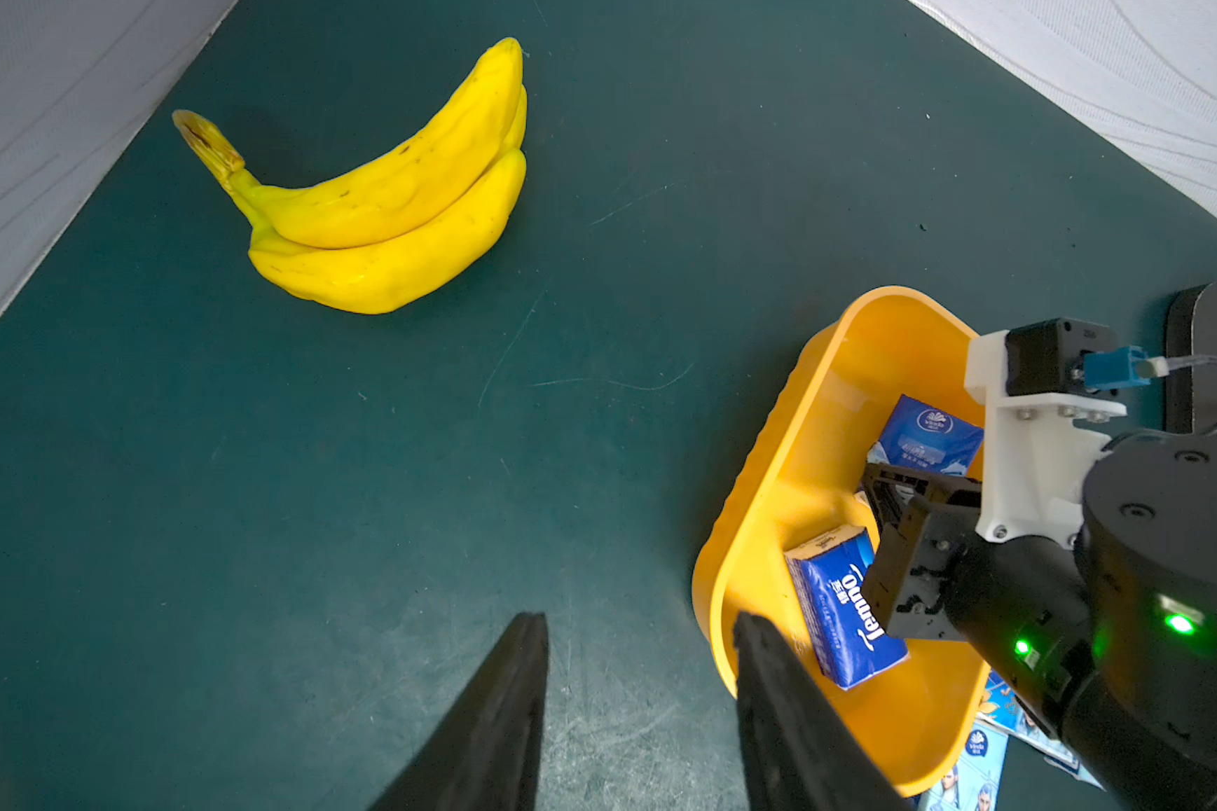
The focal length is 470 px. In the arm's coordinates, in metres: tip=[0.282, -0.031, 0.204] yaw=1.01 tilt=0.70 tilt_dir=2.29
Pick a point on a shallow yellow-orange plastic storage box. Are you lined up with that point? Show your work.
Shallow yellow-orange plastic storage box: pixel (895, 348)
Spot straight below the gripper: (568, 536)
Offset right in the picture ~ 0.219 m
Offset up in the picture ~ 0.113 m
Picture right, in the arm's axes = (cos(yaw), sin(yaw)) = (cos(1.01), sin(1.01)) = (0.532, 0.847)
Picture up, in the arm's axes = (-sin(yaw), cos(yaw)) = (-0.847, 0.532)
Move = offset right * picture right + offset up * picture up = 0.219 * (0.532, 0.847) + 0.113 * (-0.847, 0.532) = (0.021, 0.246) m
Target = tip + move = (0.282, -0.031) + (0.021, 0.246) = (0.303, 0.215) m
Distance to move = sqrt(0.021**2 + 0.246**2) = 0.247 m
Lined up (within 0.02 m)? 0.247 >= 0.02, so no
